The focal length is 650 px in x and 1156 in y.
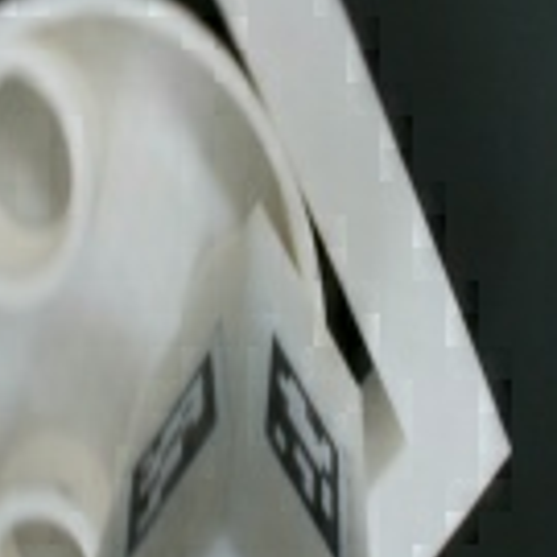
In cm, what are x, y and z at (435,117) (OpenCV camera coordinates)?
(4.3, -2.5, 17.8)

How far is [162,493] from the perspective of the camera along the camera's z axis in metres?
0.108

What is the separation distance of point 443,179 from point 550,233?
35 mm

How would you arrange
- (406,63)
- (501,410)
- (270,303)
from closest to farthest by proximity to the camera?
(270,303) → (406,63) → (501,410)

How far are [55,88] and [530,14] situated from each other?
0.404 ft

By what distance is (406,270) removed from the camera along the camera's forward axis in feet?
0.495

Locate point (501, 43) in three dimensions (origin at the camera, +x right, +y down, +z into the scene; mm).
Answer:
(61, -36, 178)

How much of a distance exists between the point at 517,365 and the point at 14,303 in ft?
0.455

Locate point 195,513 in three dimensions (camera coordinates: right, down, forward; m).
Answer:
(-0.012, 0.019, 0.094)

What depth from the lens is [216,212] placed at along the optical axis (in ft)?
0.536

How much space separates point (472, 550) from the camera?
201 millimetres

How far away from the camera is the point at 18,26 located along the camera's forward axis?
0.131m

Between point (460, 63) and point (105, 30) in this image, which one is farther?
point (460, 63)

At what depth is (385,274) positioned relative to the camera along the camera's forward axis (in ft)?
0.494

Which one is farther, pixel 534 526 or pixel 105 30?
pixel 534 526

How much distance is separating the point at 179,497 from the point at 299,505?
20 mm

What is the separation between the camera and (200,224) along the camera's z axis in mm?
164

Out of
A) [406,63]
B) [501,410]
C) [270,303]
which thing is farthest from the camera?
[501,410]

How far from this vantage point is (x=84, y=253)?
0.529ft

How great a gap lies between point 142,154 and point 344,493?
7.0cm

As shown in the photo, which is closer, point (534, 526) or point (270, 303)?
point (270, 303)

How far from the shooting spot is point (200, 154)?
0.161m

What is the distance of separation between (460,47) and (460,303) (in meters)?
0.041
